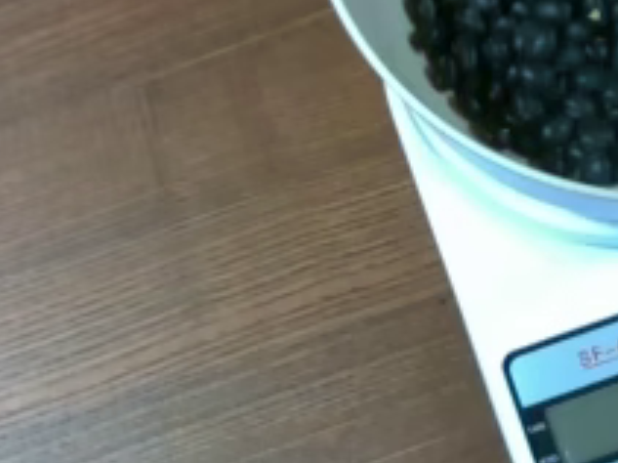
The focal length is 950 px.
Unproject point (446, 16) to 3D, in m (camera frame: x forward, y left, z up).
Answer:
(0.286, -0.041, 0.063)

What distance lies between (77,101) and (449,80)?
0.139 meters

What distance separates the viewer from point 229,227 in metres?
0.333

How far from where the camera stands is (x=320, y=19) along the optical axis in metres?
0.347

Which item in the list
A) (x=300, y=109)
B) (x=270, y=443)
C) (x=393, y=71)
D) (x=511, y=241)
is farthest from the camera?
(x=300, y=109)

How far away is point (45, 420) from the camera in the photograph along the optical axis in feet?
1.075

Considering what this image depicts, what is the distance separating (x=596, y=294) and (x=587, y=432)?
42 millimetres

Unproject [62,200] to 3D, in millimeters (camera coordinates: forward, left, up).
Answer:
(348, 78, 9)

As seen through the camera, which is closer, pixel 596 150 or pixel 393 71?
pixel 393 71

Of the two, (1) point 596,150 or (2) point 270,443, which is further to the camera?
(2) point 270,443

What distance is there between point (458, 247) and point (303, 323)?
60 millimetres

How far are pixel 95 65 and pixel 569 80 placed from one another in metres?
0.170

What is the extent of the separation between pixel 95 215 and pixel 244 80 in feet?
0.220

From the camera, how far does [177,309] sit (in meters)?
0.329

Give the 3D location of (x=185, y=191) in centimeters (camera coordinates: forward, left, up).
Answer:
(34.0, 3.9, 1.2)

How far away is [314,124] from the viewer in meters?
0.337

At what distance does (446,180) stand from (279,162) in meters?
0.065

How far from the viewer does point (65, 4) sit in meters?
0.368

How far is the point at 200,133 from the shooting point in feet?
1.130

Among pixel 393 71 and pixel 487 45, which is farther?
pixel 487 45

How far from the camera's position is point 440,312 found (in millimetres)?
310

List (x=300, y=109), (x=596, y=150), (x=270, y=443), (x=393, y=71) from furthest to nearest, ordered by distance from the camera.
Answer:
(x=300, y=109), (x=270, y=443), (x=596, y=150), (x=393, y=71)

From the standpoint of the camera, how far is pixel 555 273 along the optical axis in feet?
0.923
